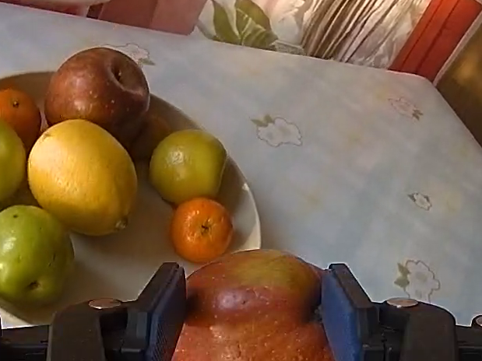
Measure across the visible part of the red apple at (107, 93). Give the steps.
Actual size ≈ 6.1 cm
Edges: (50, 79), (149, 103)
Size in the image = √((149 - 50)² + (103 - 79)²) = 102 px
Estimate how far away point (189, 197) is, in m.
0.340
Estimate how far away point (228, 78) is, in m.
0.503
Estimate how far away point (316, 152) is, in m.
0.476
